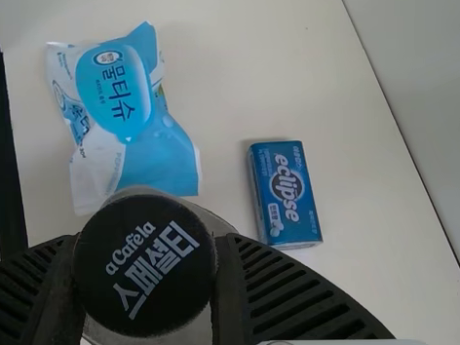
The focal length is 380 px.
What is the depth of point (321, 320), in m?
0.080
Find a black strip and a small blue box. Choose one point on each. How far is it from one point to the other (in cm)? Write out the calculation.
Black strip: pixel (6, 182), depth: about 28.1 cm
Small blue box: pixel (287, 221), depth: about 26.3 cm
Gap in the image plane: about 20.4 cm
Depth gap = 28.1 - 26.3 = 1.8 cm
Total distance = sqrt(gap in the image plane^2 + depth gap^2) = sqrt(20.4^2 + 1.8^2) = 20.5 cm
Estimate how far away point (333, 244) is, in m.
0.281
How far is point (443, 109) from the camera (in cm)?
27.6
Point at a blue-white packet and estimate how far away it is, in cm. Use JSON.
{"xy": [105, 83], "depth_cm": 23.3}
